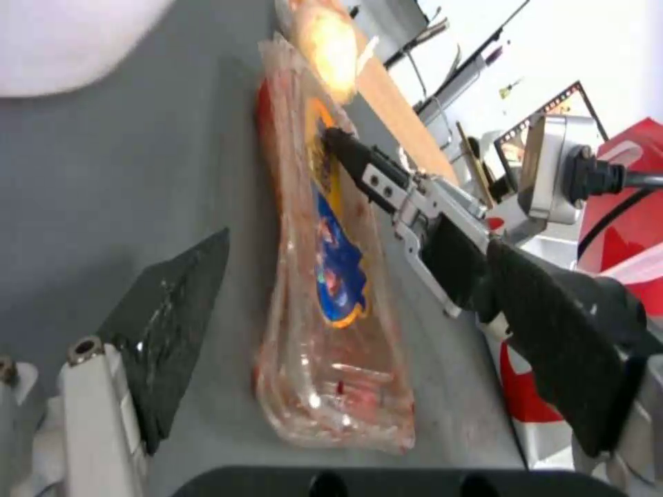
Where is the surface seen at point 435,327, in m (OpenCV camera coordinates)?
(0.115, 0.064, 0.365)

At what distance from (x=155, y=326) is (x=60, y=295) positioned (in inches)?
2.08

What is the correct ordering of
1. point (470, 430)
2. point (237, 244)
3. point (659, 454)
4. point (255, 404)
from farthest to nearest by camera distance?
point (470, 430) > point (237, 244) > point (255, 404) > point (659, 454)

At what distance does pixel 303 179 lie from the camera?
7.21 inches

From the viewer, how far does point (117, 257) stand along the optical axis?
0.414 feet

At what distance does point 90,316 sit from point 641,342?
0.153 m

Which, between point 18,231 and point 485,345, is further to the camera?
point 485,345

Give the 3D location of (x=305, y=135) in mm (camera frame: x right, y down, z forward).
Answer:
(-15, -52, 203)

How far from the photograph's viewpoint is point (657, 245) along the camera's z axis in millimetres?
329

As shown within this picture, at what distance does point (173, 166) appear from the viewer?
0.535 ft

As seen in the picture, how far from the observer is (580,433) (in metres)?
0.082

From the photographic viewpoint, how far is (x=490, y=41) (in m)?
3.104

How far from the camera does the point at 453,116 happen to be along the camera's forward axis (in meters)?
3.469

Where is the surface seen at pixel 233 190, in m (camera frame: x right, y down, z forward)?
(-0.056, -0.026, 0.191)

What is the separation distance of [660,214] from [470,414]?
0.249 m

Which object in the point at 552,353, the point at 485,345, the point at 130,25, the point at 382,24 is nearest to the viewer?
the point at 552,353

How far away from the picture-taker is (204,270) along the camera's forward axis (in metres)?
0.109

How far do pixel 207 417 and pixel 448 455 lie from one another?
0.730 ft

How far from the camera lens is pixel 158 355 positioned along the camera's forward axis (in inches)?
3.28

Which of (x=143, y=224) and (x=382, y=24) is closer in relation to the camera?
(x=143, y=224)

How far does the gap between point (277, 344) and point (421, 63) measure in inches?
105.02

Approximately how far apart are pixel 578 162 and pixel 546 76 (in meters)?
3.917
